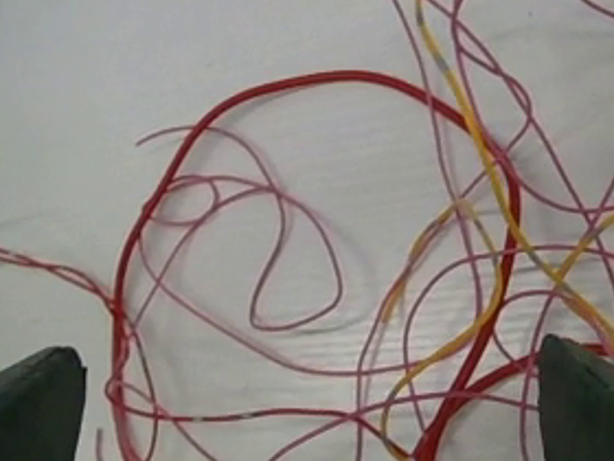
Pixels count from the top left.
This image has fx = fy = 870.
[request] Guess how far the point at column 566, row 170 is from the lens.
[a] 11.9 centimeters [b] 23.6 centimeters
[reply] b
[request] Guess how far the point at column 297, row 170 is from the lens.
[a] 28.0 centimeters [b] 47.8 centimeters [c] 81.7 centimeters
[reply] a
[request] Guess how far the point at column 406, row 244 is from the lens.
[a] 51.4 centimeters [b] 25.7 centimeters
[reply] b
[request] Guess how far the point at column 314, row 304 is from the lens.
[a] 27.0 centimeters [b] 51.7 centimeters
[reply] a
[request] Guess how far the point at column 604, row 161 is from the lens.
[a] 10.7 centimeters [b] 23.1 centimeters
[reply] b
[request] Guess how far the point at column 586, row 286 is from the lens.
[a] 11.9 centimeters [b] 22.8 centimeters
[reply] b
